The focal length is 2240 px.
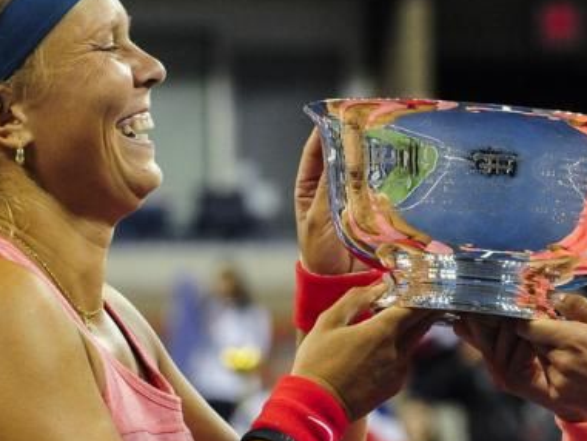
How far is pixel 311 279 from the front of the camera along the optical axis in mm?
2623

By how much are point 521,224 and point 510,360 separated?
0.15m

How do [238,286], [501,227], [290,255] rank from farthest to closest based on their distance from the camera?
1. [290,255]
2. [238,286]
3. [501,227]

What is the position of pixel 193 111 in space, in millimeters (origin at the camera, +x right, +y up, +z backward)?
(-863, 936, -19401)

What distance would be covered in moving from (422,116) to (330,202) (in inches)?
8.7

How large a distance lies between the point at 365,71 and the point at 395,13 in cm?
92

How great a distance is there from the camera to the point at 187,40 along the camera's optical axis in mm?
19187

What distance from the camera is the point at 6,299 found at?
2.19 m

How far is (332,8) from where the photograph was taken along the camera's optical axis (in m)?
19.0

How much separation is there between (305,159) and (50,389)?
56 cm

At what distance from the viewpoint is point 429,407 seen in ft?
40.3

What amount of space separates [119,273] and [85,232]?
1381cm

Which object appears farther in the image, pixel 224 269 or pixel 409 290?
pixel 224 269

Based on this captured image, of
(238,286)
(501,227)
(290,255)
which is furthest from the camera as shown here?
(290,255)

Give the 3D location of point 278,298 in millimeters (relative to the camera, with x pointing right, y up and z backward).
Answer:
(-114, -575, -16547)

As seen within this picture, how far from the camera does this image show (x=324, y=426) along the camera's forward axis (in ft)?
7.49

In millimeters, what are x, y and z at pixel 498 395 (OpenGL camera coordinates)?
(1229, -1048, -13373)

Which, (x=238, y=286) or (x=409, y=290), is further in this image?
(x=238, y=286)

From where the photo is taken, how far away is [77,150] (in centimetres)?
234

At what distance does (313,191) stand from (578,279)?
0.37 metres

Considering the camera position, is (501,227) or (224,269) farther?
(224,269)

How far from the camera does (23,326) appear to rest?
2.18 m

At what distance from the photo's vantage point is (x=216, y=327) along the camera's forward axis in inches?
514
